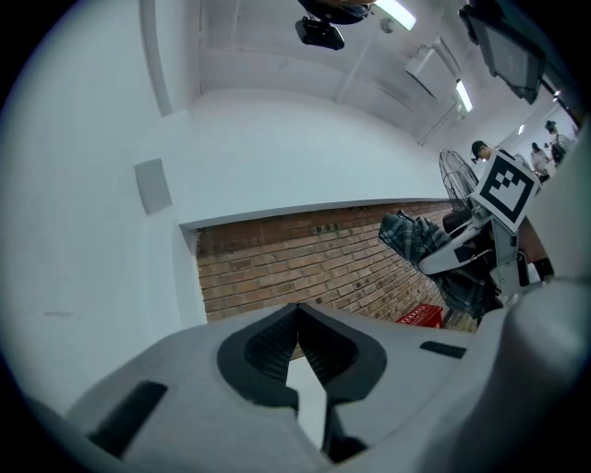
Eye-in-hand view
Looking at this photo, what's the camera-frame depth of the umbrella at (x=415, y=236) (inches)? Somewhere near 6.8 in.
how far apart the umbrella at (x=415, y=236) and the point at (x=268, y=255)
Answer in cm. That's roughly 67.8 cm.
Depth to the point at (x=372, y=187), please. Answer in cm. Roughly 95.1 cm from the viewpoint.
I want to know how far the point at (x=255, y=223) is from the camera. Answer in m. Approximately 0.796 m.
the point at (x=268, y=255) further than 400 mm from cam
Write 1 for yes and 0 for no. 1
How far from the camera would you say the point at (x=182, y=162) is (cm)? Close to 62.7 cm.
